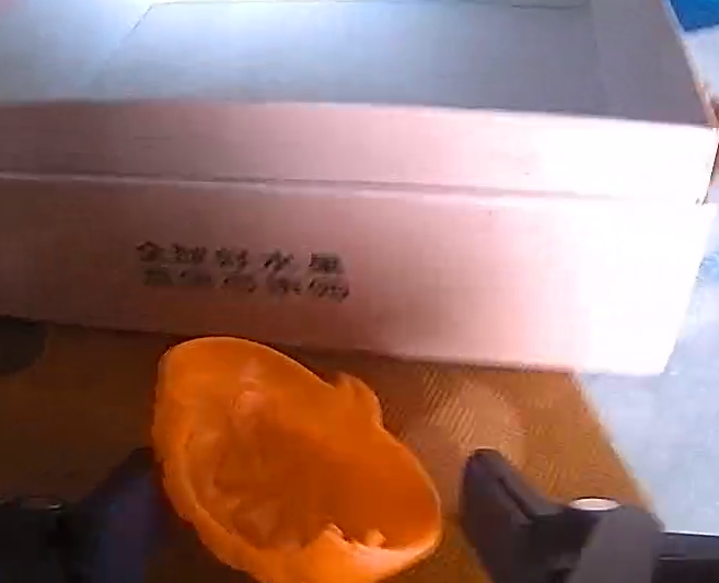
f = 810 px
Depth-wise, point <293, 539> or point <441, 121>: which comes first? point <293, 539>
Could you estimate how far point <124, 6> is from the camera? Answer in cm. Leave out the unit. 30.3
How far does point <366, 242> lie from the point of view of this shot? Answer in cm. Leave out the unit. 16.8
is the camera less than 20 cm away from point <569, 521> Yes.
